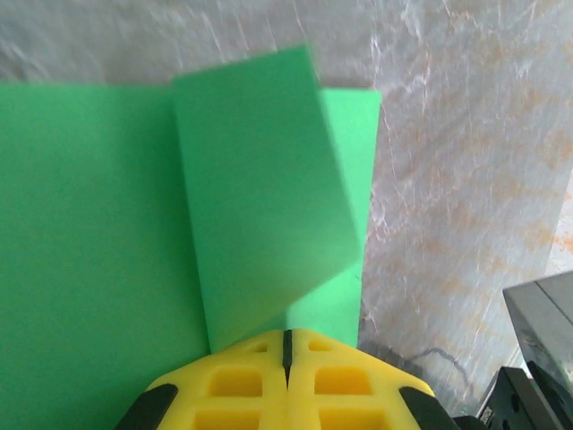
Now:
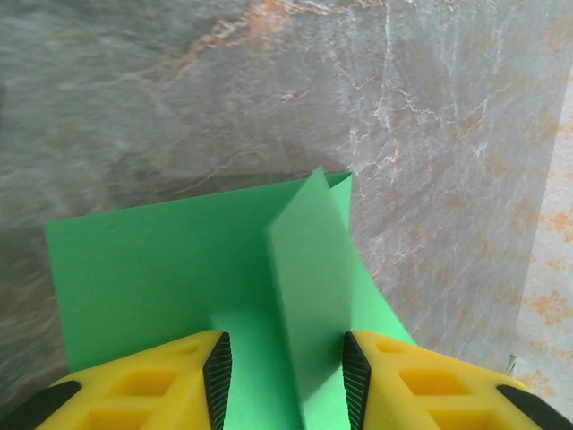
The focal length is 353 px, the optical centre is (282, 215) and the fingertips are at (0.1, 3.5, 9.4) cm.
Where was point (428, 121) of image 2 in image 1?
[467, 29]
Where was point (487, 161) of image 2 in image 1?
[530, 84]
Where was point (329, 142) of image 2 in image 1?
[343, 56]
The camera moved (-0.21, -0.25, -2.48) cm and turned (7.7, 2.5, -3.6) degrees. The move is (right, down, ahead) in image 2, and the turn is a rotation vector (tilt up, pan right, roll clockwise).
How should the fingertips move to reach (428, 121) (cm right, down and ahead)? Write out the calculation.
In image 1: (467, 29)
Lens distortion: small
With the camera's turn undone = (467, 29) rotated by (-7.7, -2.5, 3.6) degrees = (447, 99)
Shift in y = 99 - 121 = -22 px
Pixels from centre = 99 - 215 = -116 px
Depth = (focal length * move down - pixels from centre * move ahead) / shift = (353 * (-0.25) - (-116) * (-2.48)) / (-22) = (-88.25 - 287.68) / (-22) = -375.93 / (-22) = 17.1 cm
Right of the camera = (x - centre x) * depth / focal length = (428 - 282) * 17.1 / 353 = 7.1 cm
Down from the camera = (y - centre y) * depth / focal length = (121 - 215) * 17.1 / 353 = -4.6 cm
Offset = (right, down, depth) - fingertips = (7.1, -4.6, 17.1) - (0.1, 3.5, 9.4) = (7.0, -8.1, 7.7) cm
Between the fingers? no
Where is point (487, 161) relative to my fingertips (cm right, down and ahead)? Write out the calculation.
In image 1: (530, 84)
Lens distortion: small
With the camera's turn undone = (530, 84) rotated by (-7.7, -2.5, 3.6) degrees = (505, 153)
Shift in x = 505 - 487 = 18 px
Pixels from centre = 505 - 282 = 223 px
Depth = (focal length * move right - pixels from centre * move ahead) / shift = (353 * (-0.21) - 223 * (-2.48)) / 18 = (-74.13 - (-553.04)) / 18 = 478.91 / 18 = 26.6 cm
Right of the camera ≈ 15.6 cm
Down from the camera ≈ -4.1 cm
Offset = (right, down, depth) - fingertips = (15.6, -4.1, 26.6) - (0.1, 3.5, 9.4) = (15.5, -7.6, 17.2) cm
Between the fingers? no
